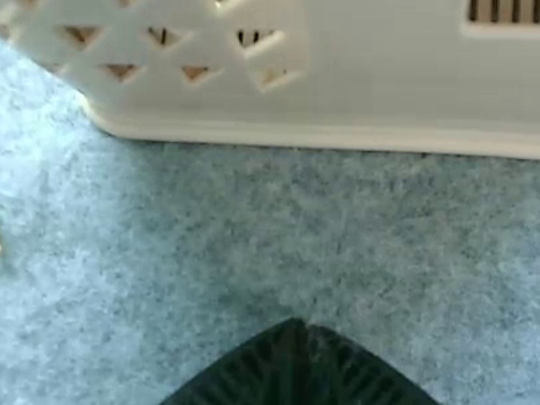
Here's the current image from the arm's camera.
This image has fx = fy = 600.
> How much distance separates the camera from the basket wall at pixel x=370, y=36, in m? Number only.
0.098
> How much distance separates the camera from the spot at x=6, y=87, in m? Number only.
0.175
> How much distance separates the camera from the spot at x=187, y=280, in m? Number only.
0.151
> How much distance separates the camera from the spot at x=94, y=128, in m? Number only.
0.167
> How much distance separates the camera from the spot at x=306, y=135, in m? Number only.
0.146
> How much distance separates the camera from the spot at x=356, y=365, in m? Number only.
0.112
